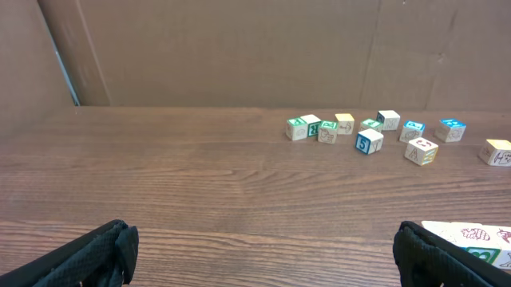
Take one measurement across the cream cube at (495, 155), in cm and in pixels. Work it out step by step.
Actual size ~ 3.9 cm
Endpoints: (495, 139), (495, 165)
Apparent size = 165 - 139 = 26 px
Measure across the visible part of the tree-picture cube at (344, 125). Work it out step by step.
Actual size ~ 3.9 cm
Endpoints: (344, 113), (344, 134)
Apparent size = 134 - 113 = 21 px
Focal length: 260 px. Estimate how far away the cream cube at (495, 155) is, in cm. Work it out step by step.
Distance = focal length * actual size / apparent size = 260 * 3.9 / 26 = 39.0 cm
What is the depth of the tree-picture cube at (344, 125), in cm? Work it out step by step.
Distance = focal length * actual size / apparent size = 260 * 3.9 / 21 = 48.3 cm
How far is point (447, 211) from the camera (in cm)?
32.0
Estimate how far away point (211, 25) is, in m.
0.553
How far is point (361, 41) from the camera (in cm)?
52.9
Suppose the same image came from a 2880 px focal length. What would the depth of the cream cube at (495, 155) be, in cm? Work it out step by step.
Distance = focal length * actual size / apparent size = 2880 * 3.9 / 26 = 432.0 cm
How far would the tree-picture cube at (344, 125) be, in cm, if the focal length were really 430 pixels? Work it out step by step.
Distance = focal length * actual size / apparent size = 430 * 3.9 / 21 = 79.9 cm
